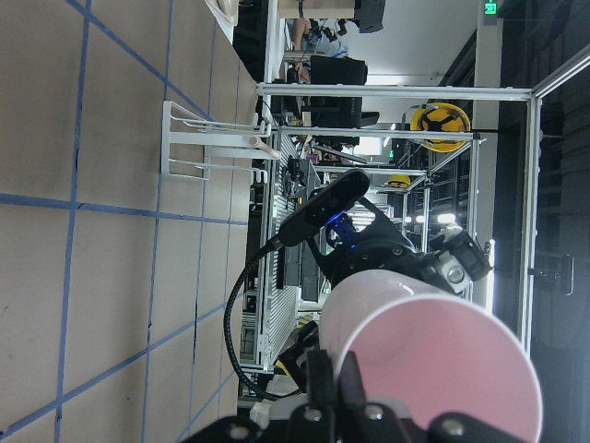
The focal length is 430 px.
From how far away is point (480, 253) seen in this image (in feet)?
0.788

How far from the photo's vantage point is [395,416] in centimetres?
11.2

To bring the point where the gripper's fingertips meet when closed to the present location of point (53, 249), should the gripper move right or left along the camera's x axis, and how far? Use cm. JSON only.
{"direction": "left", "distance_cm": 29.4}

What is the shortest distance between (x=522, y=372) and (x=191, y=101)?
0.839 meters

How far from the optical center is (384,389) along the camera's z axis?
22.3 centimetres

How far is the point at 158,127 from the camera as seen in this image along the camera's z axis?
742mm

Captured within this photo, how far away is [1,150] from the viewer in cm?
40.9

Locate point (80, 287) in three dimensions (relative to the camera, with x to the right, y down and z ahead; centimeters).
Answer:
(-27.9, 8.3, 55.0)

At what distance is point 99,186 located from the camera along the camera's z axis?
0.575 metres

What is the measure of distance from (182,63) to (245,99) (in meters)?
0.517

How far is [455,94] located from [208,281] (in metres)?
1.043

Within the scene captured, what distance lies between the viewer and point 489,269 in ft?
0.785

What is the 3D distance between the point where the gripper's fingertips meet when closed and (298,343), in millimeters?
125

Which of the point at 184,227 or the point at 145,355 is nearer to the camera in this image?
the point at 145,355

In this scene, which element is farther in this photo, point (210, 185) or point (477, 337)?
point (210, 185)

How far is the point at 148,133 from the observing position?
0.708 metres

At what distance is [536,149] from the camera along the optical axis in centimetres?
134.0

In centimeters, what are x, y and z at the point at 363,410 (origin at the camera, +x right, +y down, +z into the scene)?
(1.8, 5.0, 11.4)

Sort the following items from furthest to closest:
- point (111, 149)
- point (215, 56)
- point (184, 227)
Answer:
point (215, 56)
point (184, 227)
point (111, 149)

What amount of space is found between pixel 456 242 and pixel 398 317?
0.188ft

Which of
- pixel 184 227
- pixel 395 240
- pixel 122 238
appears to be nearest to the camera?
pixel 395 240

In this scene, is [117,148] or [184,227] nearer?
[117,148]

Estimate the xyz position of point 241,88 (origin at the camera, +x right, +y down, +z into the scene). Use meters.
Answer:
(-0.168, -0.402, 1.274)

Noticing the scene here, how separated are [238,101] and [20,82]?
85.5 centimetres

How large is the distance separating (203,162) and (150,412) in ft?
1.722

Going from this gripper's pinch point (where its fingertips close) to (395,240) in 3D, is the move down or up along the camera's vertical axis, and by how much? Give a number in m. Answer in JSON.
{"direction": "up", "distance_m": 0.044}

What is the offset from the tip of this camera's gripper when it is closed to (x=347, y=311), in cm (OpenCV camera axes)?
(0.9, -2.0, 2.2)
